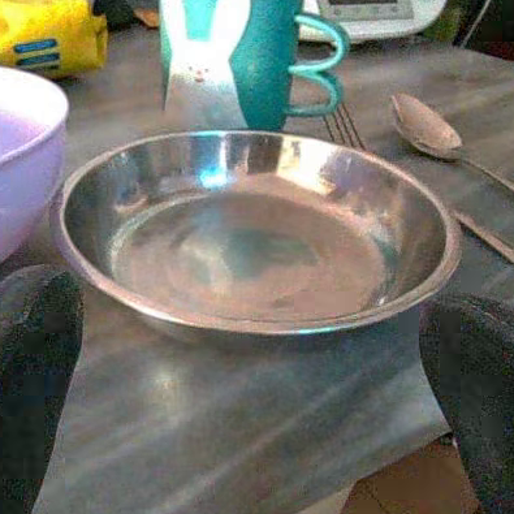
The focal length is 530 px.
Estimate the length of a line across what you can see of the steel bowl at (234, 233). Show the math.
Physical size ≈ 15.1 cm
Opposite edges: (54, 233), (459, 233)
Size in pixels = 459 − 54 = 405 px
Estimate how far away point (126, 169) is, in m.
0.240
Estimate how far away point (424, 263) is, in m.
0.205
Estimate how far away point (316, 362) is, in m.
0.178
